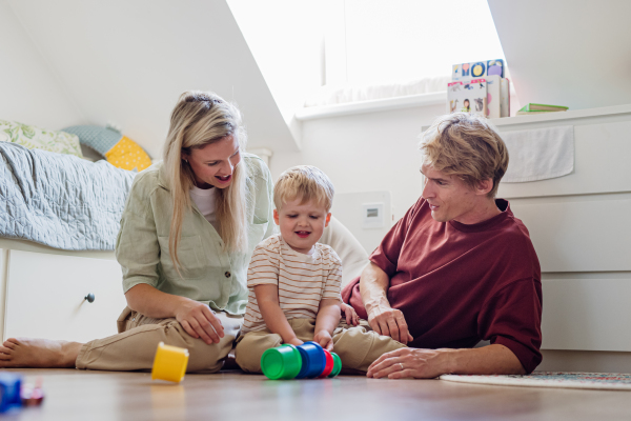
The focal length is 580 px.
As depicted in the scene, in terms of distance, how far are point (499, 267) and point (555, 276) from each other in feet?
1.43

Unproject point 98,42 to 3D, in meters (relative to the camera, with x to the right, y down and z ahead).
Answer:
(-1.09, -0.84, 2.92)

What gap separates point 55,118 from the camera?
3197 millimetres

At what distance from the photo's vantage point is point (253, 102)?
112 inches

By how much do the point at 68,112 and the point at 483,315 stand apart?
2.75 meters

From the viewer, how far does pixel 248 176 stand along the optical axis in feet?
5.46

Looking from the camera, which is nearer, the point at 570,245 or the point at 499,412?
the point at 499,412

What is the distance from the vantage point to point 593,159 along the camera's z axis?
5.34 feet

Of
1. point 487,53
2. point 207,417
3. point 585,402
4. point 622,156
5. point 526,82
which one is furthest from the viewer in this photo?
point 487,53

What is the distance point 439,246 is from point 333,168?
4.97ft

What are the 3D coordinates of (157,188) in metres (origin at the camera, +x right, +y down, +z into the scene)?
(-0.40, -0.05, 1.47)

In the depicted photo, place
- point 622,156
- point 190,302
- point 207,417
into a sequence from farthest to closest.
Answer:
1. point 622,156
2. point 190,302
3. point 207,417

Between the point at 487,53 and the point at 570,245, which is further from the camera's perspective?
the point at 487,53

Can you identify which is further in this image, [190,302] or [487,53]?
[487,53]

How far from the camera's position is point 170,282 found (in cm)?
149

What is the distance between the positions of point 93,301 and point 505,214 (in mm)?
1737

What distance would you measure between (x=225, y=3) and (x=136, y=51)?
0.61 m

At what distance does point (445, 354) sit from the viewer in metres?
1.19

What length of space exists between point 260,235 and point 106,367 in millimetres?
567

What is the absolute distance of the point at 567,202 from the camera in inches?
64.9

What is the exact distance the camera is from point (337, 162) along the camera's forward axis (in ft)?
9.52

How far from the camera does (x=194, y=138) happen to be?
142cm

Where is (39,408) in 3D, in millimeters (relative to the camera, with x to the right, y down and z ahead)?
(-367, 264, 772)
